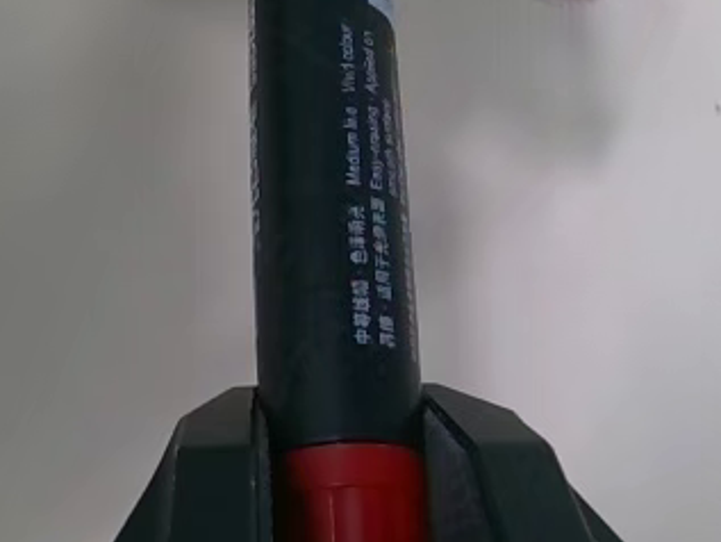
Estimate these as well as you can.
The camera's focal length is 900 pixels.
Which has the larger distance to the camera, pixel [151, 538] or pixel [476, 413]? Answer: Pixel [476, 413].
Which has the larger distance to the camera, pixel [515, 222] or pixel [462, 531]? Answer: Pixel [515, 222].
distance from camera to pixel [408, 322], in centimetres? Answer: 9.4 centimetres.
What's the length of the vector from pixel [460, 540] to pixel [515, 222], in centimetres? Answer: 12.1 centimetres.
